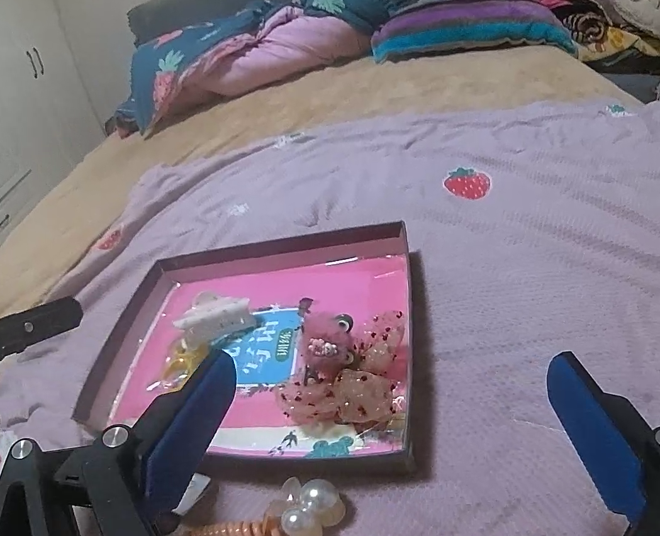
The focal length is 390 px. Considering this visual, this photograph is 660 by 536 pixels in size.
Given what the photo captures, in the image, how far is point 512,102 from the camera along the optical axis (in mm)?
609

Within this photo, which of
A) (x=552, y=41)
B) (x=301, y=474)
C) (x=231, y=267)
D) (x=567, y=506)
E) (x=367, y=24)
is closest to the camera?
(x=567, y=506)

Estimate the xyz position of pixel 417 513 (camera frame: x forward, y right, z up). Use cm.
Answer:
(19.8, 4.7, -15.1)

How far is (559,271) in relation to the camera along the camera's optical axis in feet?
0.962

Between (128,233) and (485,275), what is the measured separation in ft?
1.812

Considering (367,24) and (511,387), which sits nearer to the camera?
(511,387)

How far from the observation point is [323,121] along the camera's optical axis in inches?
29.97

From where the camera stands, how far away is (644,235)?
27.9cm

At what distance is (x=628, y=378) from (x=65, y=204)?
1.370 m

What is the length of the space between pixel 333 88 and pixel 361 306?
0.798 metres

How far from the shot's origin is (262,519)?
22.0 centimetres

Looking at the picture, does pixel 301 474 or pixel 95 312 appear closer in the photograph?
pixel 301 474

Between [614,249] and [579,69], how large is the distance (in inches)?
26.92

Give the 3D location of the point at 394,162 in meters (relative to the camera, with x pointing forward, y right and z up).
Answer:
(0.523, 0.089, 0.148)

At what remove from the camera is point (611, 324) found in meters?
0.237

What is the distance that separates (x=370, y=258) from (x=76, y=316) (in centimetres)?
27.7

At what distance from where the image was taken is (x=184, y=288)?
448 mm

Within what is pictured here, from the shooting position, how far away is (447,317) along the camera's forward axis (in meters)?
0.303

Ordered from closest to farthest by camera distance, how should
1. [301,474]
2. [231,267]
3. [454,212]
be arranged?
[301,474] < [454,212] < [231,267]

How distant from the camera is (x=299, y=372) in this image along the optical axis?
1.011ft

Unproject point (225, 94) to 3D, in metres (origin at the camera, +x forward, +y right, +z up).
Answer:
(1.243, -0.390, 0.605)

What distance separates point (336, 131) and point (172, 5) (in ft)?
6.378

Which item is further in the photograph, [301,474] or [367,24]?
[367,24]
